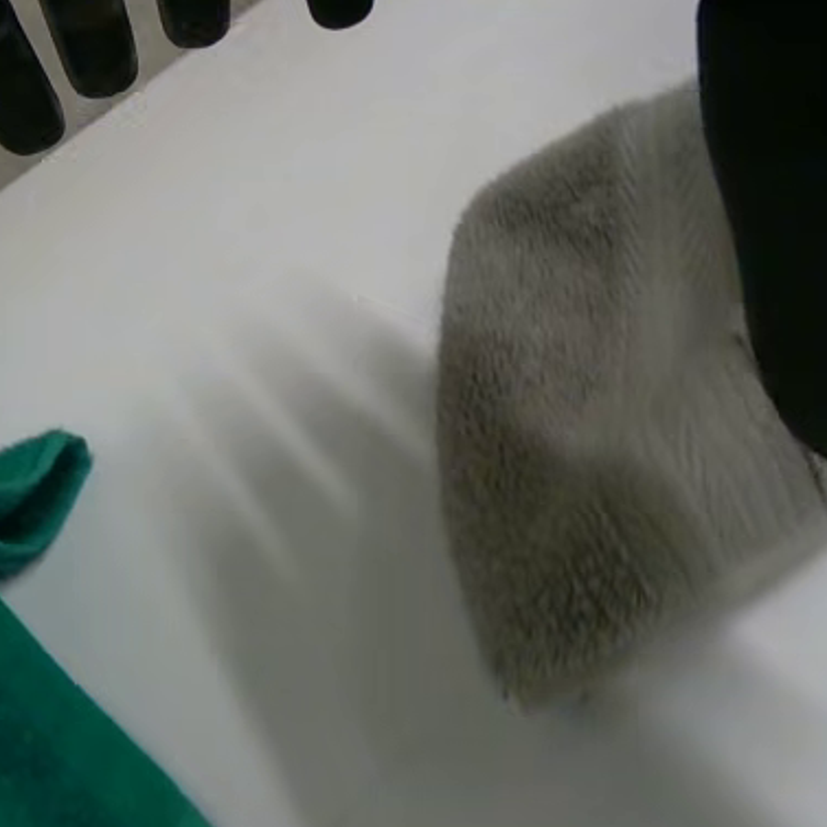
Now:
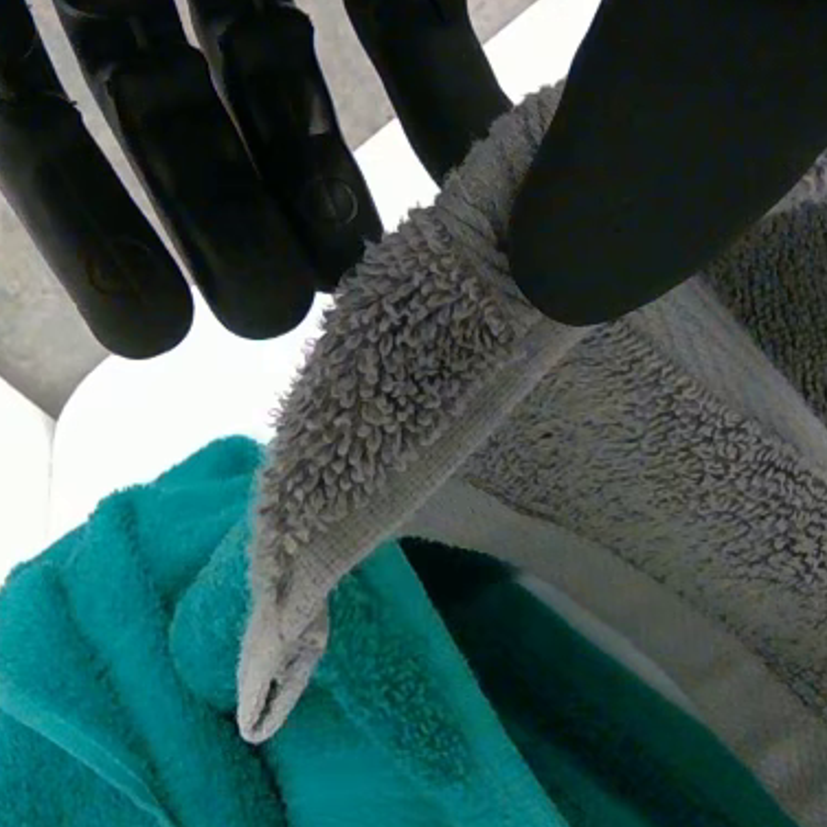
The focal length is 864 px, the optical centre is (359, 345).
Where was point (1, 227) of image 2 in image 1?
out of view
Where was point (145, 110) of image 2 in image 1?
moved
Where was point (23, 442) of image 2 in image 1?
out of view
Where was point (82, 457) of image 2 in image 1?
out of view
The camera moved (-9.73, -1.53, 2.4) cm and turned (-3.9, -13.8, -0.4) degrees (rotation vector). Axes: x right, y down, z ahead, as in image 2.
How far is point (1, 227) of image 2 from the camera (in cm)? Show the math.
In image 1: out of view, so can't triangulate
Depth by eye ≈ 58.3 cm
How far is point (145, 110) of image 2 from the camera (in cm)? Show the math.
In image 1: it moved, so can't triangulate
Depth by eye ≈ 12.4 cm
